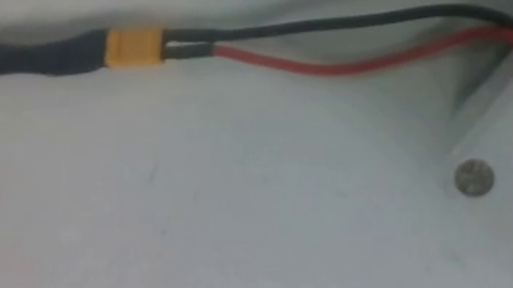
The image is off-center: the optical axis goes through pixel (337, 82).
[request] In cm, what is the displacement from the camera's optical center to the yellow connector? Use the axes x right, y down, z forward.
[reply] (-5.6, -1.0, 24.7)
